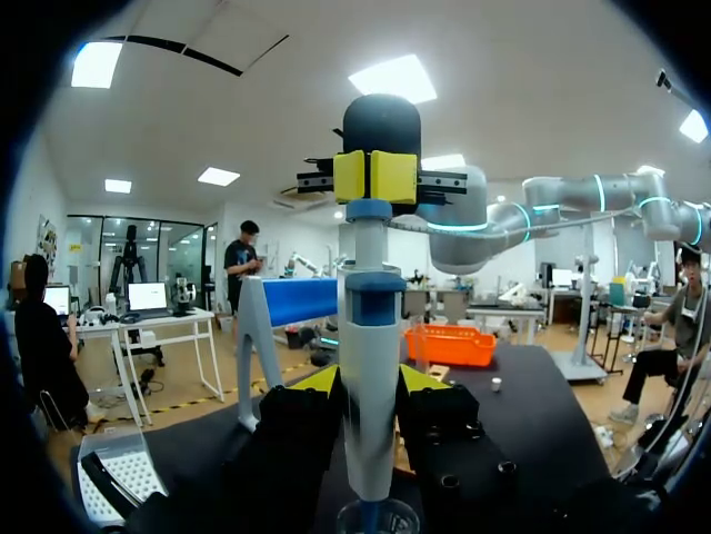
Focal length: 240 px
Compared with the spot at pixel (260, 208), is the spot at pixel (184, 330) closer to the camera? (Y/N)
Y
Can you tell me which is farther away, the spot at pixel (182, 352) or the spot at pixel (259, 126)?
the spot at pixel (182, 352)
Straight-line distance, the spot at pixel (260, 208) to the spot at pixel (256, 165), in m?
about 2.08 m
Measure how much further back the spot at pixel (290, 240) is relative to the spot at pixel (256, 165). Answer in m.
about 2.67 m
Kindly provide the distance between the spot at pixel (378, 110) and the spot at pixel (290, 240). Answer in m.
about 5.78 m
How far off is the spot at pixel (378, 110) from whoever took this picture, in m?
about 0.16 m
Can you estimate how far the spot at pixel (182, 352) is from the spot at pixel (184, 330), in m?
about 0.99 m
